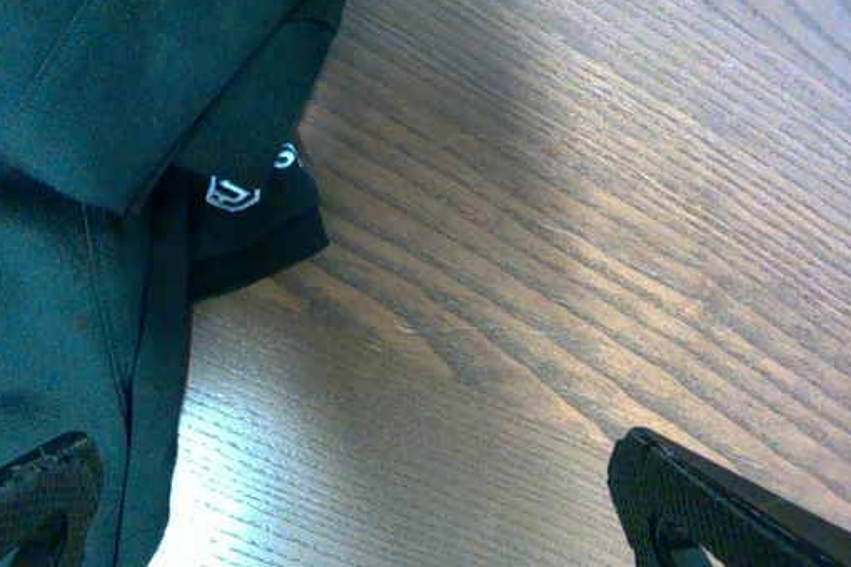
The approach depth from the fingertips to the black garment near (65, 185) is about 7.4 centimeters.
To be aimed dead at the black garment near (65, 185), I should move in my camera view up.
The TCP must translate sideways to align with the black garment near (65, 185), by 8.1 centimeters left.
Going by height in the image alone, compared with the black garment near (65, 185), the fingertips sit lower.
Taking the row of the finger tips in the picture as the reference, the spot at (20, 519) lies below it.
